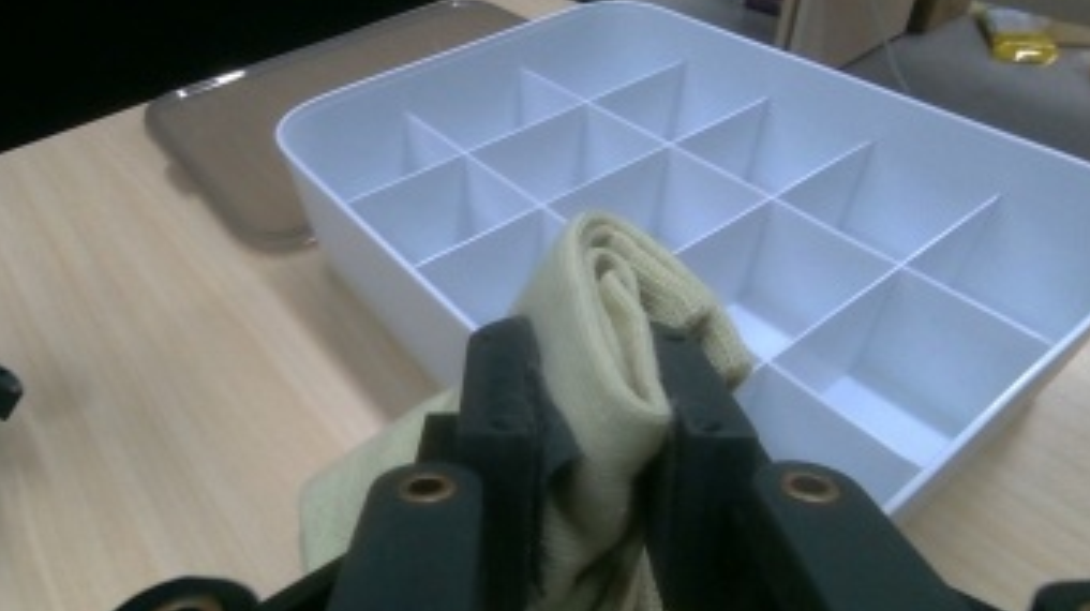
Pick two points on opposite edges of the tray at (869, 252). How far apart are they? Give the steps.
True span ≈ 32.0 cm
Edge pixels: (288, 117), (1075, 347)
Span in pixels = √((1075 − 288)² + (347 − 117)²) = 820 px
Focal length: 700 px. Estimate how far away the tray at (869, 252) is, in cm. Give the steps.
Depth = focal length × true span / span in pixels = 700 × 32.0 / 820 = 27.3 cm
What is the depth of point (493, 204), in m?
0.340
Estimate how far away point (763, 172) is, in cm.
38.6
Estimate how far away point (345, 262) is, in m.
0.334
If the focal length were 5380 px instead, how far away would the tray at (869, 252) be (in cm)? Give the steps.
Depth = focal length × true span / span in pixels = 5380 × 32.0 / 820 = 210.0 cm
